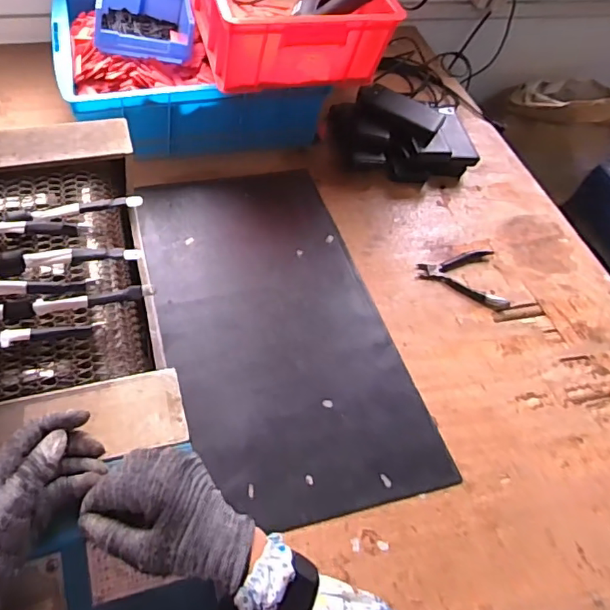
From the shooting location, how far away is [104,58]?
787 millimetres

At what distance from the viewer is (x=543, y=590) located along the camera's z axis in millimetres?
723

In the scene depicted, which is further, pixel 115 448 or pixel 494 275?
pixel 494 275

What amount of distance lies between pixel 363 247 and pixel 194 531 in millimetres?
607

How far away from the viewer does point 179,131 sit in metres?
0.863

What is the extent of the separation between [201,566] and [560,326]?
72.4cm

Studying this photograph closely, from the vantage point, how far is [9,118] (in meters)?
0.863

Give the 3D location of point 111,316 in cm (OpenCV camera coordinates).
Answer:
(-22.0, 1.0, 55.3)

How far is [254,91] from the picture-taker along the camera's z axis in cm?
81.7

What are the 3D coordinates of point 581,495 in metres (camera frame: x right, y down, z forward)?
(0.338, 0.228, 0.793)

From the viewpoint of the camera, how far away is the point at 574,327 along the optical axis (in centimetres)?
92.8

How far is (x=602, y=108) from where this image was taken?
1.420 metres

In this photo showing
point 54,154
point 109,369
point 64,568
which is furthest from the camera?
point 54,154

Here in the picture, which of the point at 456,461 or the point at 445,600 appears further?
the point at 456,461

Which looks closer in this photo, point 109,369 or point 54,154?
point 109,369

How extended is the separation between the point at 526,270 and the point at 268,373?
503mm

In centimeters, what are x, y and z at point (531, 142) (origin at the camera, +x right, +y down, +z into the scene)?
(62.6, -48.0, 153.4)

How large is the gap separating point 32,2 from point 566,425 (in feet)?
4.011

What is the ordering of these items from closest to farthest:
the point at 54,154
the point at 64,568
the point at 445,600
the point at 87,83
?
1. the point at 64,568
2. the point at 54,154
3. the point at 445,600
4. the point at 87,83

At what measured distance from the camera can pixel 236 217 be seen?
89.4 centimetres

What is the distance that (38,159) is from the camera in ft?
1.896

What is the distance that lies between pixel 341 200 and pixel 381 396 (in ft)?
1.195

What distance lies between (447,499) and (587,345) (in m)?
0.359
